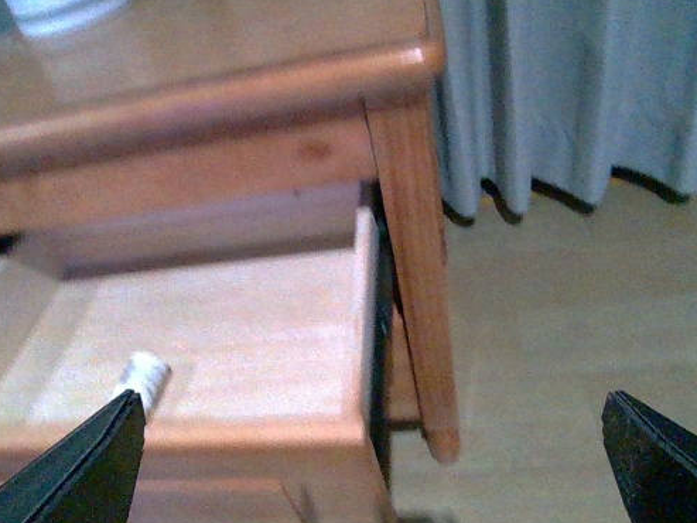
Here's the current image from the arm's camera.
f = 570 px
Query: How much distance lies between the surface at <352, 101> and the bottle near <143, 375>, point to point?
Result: Roughly 25.7 centimeters
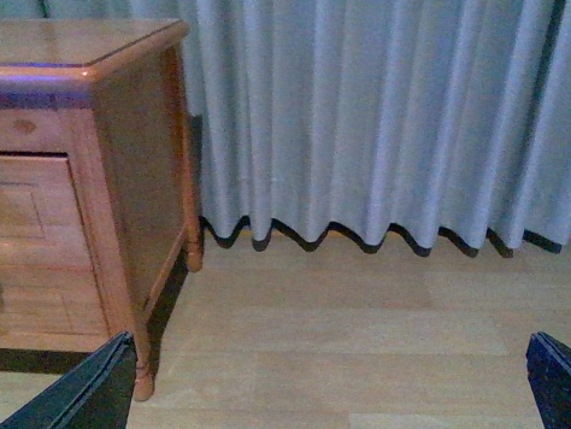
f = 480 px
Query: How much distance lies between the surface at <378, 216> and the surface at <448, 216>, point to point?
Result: Roughly 17.4 centimeters
